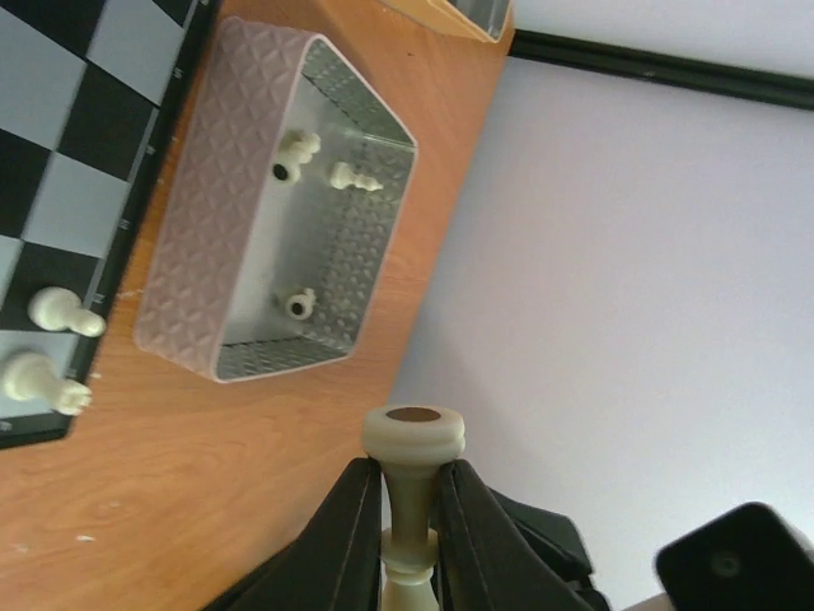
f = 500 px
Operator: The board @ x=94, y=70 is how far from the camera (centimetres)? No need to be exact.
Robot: Looks like 17 cm.
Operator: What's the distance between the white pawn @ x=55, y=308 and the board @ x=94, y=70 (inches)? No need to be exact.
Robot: That's roughly 3 in.
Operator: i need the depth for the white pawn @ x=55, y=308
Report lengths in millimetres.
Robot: The white pawn @ x=55, y=308 sits about 175 mm away.
